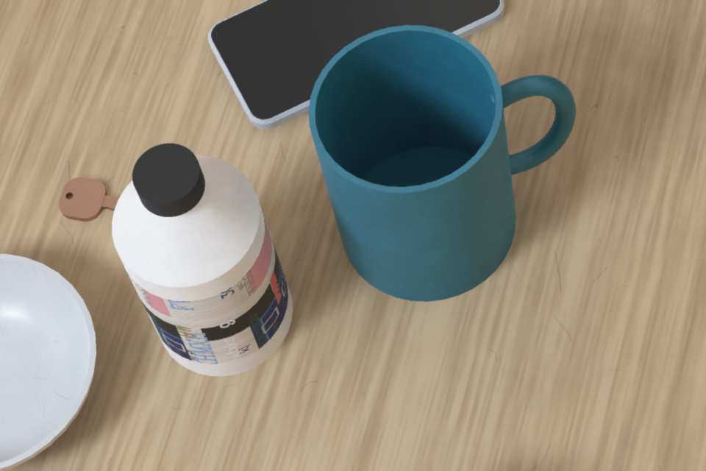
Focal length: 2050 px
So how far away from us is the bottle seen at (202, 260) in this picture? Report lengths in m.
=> 0.913 meters
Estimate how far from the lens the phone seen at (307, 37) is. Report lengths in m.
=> 1.081 meters
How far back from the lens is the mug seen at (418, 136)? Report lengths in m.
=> 1.037 meters
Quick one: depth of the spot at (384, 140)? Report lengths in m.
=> 1.031 meters
